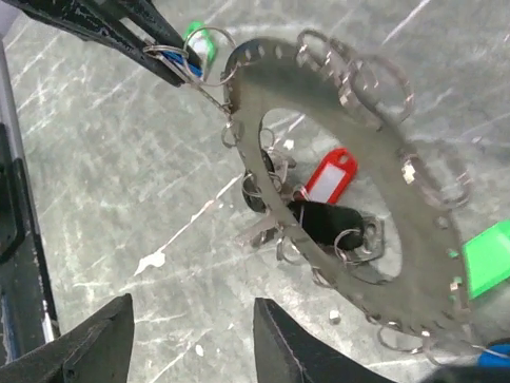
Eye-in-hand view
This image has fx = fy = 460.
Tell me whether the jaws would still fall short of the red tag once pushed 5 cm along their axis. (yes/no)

Yes.

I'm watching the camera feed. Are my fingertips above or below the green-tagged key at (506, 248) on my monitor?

Below.

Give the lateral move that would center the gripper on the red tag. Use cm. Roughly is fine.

right 8

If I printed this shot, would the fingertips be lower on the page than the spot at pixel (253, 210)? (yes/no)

Yes.

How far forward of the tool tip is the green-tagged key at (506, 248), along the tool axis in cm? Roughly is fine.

4

